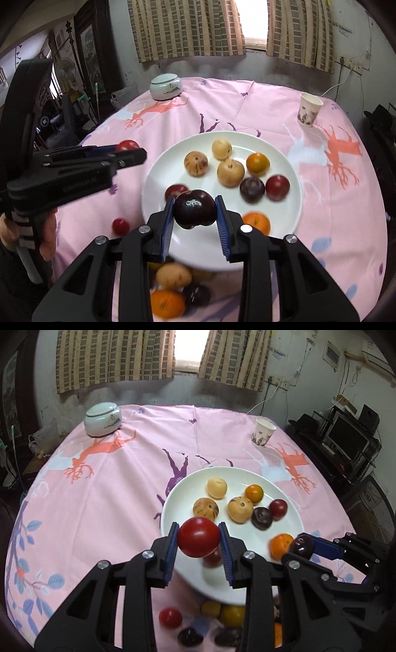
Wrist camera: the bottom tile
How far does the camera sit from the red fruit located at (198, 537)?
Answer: That's 10.4cm.
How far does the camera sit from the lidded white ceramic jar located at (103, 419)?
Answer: That's 36.0cm.
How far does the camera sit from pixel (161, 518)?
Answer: That's 21.1cm.
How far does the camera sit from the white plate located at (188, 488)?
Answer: That's 26.9cm.
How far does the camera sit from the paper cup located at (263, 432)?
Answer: That's 41.6cm.
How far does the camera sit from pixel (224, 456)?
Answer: That's 39.8cm.
